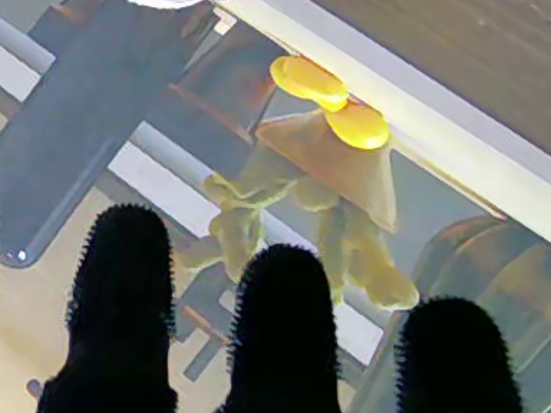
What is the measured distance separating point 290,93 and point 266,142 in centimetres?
3.9

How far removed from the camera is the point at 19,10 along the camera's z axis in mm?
590

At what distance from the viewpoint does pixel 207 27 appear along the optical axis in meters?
0.578

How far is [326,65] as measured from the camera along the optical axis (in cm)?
56.9

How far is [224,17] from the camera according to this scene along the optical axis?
579 millimetres

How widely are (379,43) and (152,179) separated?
0.186m

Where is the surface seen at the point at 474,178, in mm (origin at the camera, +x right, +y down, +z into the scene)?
(131, -21, 593)

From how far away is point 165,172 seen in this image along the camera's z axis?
0.582 metres

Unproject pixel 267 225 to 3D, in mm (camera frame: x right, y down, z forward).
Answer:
(-9, 13, 582)

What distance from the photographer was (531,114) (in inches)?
19.80

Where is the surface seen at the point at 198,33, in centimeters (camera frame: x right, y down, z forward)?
(-5.7, -12.8, 57.8)

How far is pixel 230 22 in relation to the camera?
57.8 centimetres

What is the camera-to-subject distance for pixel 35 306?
1.936 feet

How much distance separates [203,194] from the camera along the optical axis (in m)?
0.581
